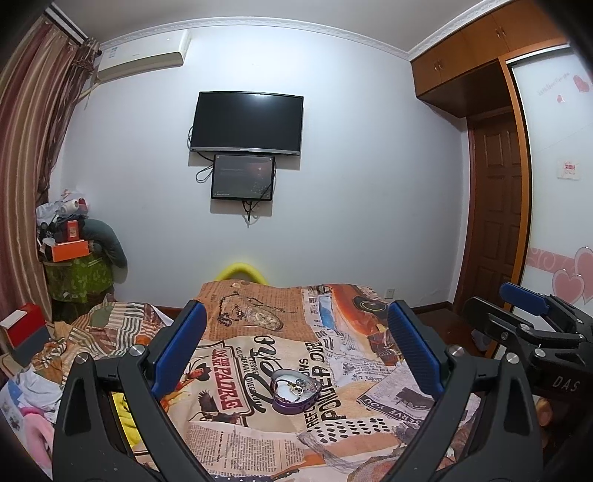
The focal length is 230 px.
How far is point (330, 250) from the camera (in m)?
1.67
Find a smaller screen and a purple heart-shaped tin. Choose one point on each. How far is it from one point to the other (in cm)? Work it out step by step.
Smaller screen: at (242, 177), depth ≈ 139.1 cm
Purple heart-shaped tin: at (295, 393), depth ≈ 36.4 cm
Gap in the image plane ≈ 76.8 cm
Depth gap = 139.1 - 36.4 = 102.7 cm
Straight-line distance = √(gap in the image plane² + depth gap²) = √(76.8² + 102.7²) = 128.2 cm
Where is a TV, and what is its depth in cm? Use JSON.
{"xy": [247, 124], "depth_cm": 134.3}
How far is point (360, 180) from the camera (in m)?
1.63
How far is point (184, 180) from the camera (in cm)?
138.6
